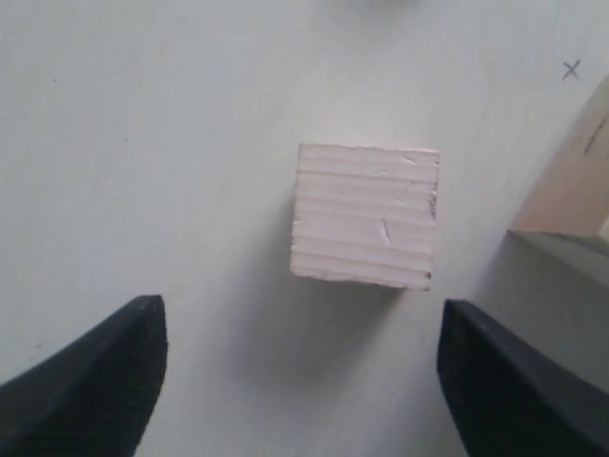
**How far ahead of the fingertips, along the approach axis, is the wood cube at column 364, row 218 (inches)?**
About 2.0 in.

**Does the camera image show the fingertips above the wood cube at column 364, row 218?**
No.

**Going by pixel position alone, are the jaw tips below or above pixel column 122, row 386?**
Above.

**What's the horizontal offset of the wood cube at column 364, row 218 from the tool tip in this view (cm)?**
2.0 cm to the right.

